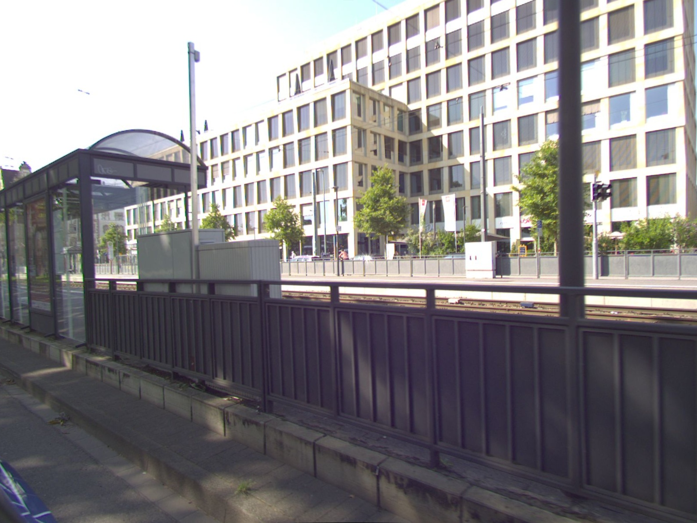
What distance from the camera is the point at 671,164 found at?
36540 millimetres

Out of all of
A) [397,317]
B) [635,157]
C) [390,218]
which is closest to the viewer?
[397,317]

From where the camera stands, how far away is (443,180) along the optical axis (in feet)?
166

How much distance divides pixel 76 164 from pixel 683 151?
1748 inches

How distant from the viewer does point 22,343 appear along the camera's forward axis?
23.6 feet

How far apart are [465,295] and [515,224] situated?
3485 cm

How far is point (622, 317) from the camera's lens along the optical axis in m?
8.83

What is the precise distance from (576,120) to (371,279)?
1226 mm

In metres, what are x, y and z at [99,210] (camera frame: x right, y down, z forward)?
(-5.53, -1.10, 9.69)

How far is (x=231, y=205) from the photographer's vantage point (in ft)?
198

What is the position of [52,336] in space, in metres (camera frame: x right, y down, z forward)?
(-4.69, 1.15, 6.92)

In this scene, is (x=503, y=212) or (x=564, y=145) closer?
(x=564, y=145)

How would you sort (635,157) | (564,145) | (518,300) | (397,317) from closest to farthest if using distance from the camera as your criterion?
1. (564,145)
2. (397,317)
3. (518,300)
4. (635,157)

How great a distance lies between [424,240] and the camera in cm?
4185

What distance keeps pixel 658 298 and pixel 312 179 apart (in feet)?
138

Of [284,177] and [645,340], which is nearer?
[645,340]

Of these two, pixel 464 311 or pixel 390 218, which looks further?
pixel 390 218

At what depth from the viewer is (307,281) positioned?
2.94 meters

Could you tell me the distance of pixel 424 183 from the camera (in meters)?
52.3

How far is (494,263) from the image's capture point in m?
17.2

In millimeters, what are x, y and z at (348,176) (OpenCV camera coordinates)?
(3, -8773, 46084)

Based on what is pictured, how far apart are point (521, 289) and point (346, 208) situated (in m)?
35.2

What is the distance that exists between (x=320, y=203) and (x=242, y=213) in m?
14.8
